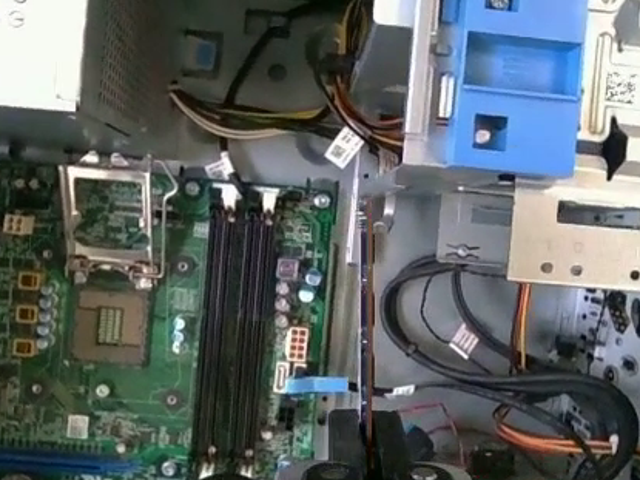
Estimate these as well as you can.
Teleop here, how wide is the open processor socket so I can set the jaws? 4.0 centimeters
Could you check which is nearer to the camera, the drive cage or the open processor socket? the drive cage
